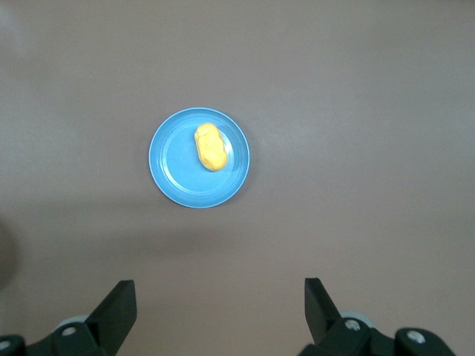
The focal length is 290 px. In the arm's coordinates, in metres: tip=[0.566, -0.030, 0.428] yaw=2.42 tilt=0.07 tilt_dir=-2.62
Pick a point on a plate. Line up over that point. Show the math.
Plate: at (180, 176)
Where the gripper would land: (227, 198)
Error right in the image ≈ -0.093 m
Error up in the image ≈ 0.046 m
Image right, in the arm's axes = (cos(yaw), sin(yaw)) = (cos(2.42), sin(2.42)) = (-0.751, 0.661)
Image up, in the arm's axes = (-sin(yaw), cos(yaw)) = (-0.661, -0.751)
Move = error right × image right + error up × image up = -0.093 × (-0.751, 0.661) + 0.046 × (-0.661, -0.751) = (0.039, -0.096) m
Goal = tip + move = (0.566, -0.030) + (0.039, -0.096) = (0.605, -0.126) m
Length of the move = √(0.039² + (-0.096)²) = 0.104 m
Lined up to begin with (within 0.02 m)? 0.104 ≥ 0.02, so no
